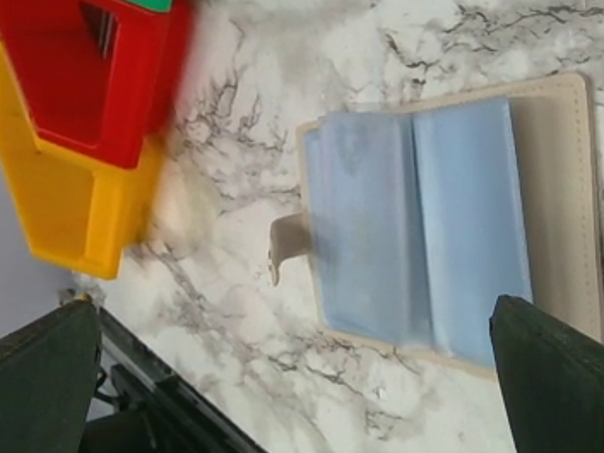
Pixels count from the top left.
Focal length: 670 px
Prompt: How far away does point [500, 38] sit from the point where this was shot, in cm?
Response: 22.3 centimetres.

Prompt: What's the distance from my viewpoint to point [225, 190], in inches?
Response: 16.2 inches.

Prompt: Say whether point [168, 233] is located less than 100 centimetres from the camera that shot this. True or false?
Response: True.

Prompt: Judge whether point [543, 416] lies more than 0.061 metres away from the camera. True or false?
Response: True.

